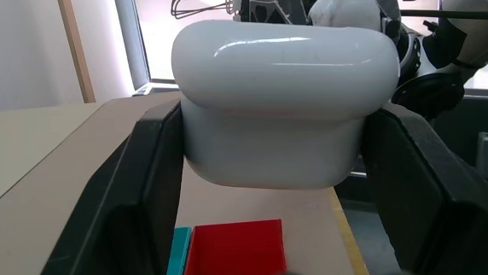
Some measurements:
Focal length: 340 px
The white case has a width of 2.0 in.
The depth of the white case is 3.1 in.
